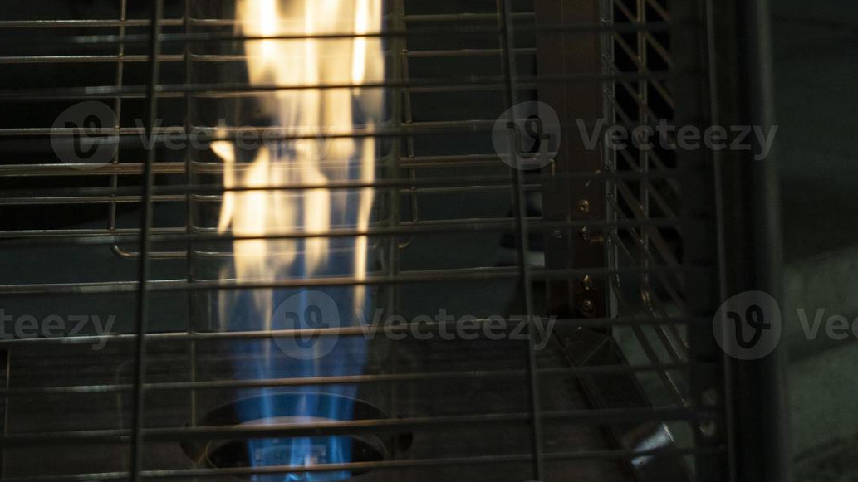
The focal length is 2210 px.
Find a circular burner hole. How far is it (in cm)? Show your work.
Location: (289, 439)
Edges: (181, 446), (411, 437)
Size in pixels = √((411 - 181)² + (446 - 437)²) = 230 px
Physical size ≈ 13.0 cm
Distance = focal length · physical size / size in pixels = 2210 · 13.0 / 230 = 124.9 cm
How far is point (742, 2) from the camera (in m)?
1.005
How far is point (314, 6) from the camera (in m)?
1.253
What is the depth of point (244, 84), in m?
1.248
